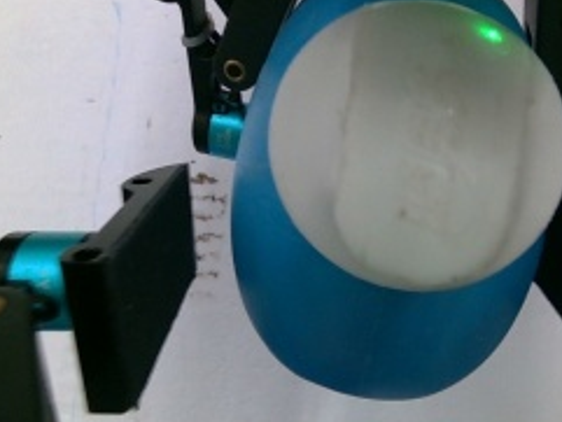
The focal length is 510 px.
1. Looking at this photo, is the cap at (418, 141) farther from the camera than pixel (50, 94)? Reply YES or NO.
NO
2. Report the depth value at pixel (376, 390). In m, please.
roughly 0.122 m
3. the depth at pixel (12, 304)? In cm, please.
roughly 7.4 cm
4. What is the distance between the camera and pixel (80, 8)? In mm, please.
roughly 316 mm
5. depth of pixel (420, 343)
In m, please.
roughly 0.111 m
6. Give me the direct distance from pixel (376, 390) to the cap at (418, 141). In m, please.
roughly 0.076 m
